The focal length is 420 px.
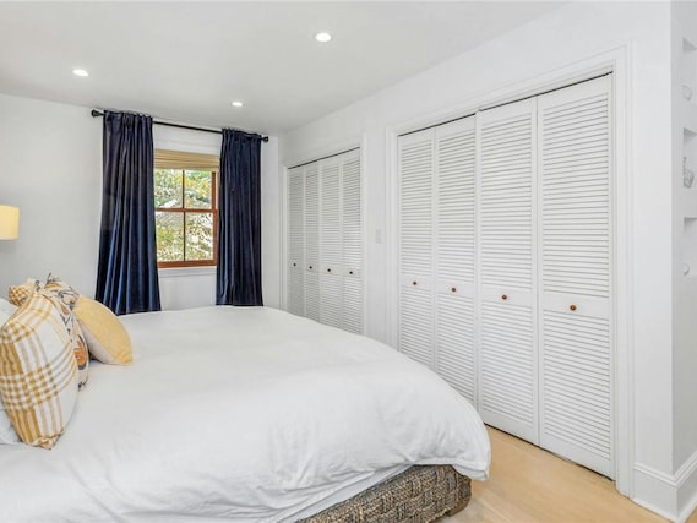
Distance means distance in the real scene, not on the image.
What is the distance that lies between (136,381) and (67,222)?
9.03 feet

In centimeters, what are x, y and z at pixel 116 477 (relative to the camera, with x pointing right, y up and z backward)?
(-62, -57, -109)

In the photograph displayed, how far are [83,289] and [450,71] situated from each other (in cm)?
351

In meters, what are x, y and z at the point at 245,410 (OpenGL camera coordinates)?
(-0.33, -0.48, -1.34)

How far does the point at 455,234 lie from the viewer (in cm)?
287

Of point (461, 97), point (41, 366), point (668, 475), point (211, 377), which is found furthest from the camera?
point (461, 97)

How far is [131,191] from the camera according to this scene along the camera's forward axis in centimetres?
368

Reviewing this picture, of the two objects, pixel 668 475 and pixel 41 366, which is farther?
pixel 668 475

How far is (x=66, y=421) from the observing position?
121 centimetres

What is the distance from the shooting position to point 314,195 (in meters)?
4.26

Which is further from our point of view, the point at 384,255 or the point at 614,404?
the point at 384,255

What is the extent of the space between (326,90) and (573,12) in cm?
175

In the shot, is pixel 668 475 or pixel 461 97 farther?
pixel 461 97

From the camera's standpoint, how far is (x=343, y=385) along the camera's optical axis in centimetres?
154

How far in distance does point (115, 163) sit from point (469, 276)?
314 cm

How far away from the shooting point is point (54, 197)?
3.52 meters

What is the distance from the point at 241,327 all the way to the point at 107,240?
2005 mm

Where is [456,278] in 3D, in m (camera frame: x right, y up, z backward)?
(0.73, -0.12, -2.88)

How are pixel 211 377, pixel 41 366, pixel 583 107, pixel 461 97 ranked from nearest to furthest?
pixel 41 366, pixel 211 377, pixel 583 107, pixel 461 97

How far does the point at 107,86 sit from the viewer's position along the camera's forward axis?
3.13m

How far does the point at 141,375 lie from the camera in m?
1.61

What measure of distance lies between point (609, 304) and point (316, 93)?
255 cm

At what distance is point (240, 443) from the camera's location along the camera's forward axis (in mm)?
1273
